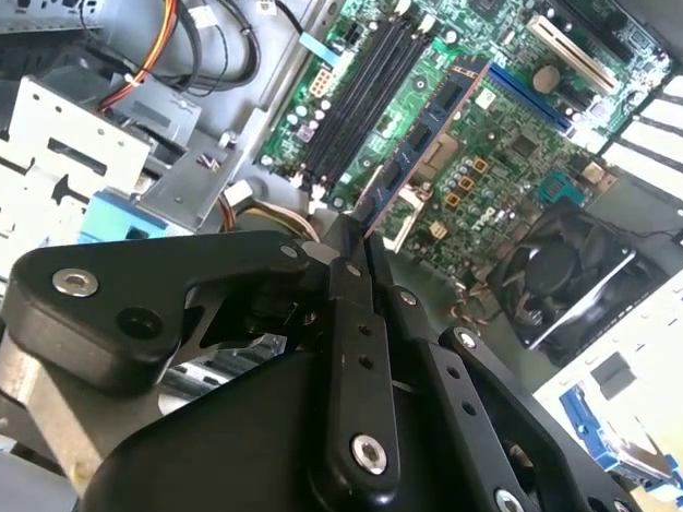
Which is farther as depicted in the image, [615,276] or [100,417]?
[615,276]

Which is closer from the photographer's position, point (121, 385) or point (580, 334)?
point (121, 385)

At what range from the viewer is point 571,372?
0.928ft

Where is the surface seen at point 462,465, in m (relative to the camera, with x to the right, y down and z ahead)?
(0.019, 0.033, 0.068)

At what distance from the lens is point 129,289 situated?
0.073 m

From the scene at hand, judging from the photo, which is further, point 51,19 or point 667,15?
point 667,15

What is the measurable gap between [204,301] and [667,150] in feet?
1.175

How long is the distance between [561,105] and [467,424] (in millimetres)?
347

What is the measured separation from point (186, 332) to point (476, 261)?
36.7cm

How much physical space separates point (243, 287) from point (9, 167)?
0.645 ft

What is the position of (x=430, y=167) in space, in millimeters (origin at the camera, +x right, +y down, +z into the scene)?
(76, -76, 369)

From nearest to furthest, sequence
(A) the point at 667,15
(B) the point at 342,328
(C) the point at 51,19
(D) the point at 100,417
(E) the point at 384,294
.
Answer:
(D) the point at 100,417 → (B) the point at 342,328 → (E) the point at 384,294 → (C) the point at 51,19 → (A) the point at 667,15

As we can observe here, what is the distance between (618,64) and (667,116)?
0.177 ft

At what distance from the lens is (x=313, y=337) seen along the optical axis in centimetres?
9.8

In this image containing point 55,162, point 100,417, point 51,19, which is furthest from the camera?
point 51,19

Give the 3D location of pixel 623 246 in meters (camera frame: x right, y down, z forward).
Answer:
(0.173, -0.006, 0.263)

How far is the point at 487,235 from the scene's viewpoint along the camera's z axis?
0.406 metres

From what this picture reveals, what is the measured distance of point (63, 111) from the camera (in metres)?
0.202

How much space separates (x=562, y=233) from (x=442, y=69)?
6.08 inches

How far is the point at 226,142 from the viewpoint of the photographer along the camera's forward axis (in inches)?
13.74

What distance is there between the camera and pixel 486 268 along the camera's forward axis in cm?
40.0

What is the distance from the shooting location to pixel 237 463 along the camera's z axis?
60 mm

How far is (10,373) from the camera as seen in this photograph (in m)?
0.069
